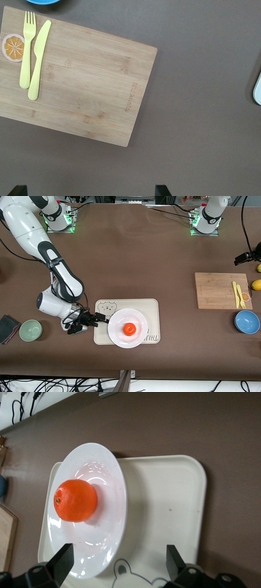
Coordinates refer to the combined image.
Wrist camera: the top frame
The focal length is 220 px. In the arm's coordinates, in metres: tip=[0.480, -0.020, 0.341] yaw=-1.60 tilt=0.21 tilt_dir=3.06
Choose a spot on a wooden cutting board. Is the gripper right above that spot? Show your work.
Wooden cutting board: pixel (87, 83)
Going straight down, the gripper lands at: (102, 92)
Gap right in the picture ≈ -0.033 m
Gap up in the picture ≈ 0.020 m
Picture right, in the arm's axes = (cos(yaw), sin(yaw)) = (cos(-1.60), sin(-1.60)) = (-0.029, -1.000)
Picture up, in the arm's axes = (-sin(yaw), cos(yaw)) = (1.000, -0.029)
Move = gap right × picture right + gap up × picture up = -0.033 × (-0.029, -1.000) + 0.020 × (1.000, -0.029) = (0.021, 0.032) m
Goal = tip + move = (0.480, -0.020) + (0.021, 0.032) = (0.501, 0.012) m
Length of the move = √(0.021² + 0.032²) = 0.038 m
Lined up (within 0.02 m)? 0.038 ≥ 0.02, so no
